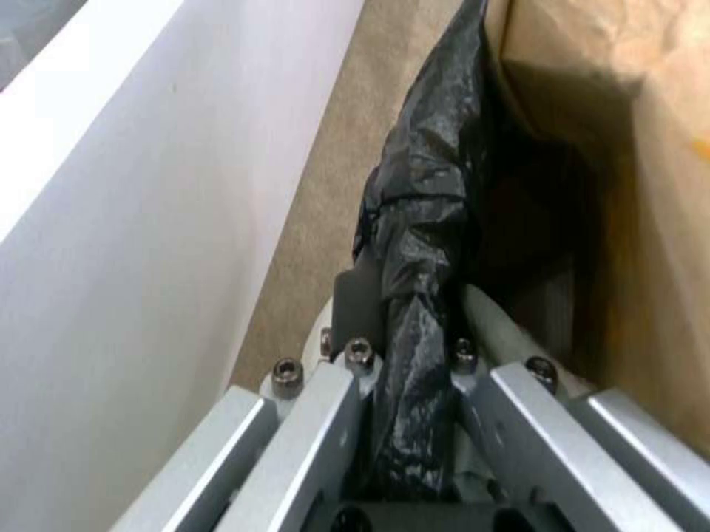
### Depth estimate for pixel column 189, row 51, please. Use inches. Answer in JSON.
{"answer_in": 6.8}

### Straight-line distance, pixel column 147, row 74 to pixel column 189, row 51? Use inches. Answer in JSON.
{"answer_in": 1.2}

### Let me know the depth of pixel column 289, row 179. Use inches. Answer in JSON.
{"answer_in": 22.4}

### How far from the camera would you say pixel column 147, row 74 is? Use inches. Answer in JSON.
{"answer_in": 5.8}

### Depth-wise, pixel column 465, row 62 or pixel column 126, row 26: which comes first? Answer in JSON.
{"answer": "pixel column 465, row 62"}

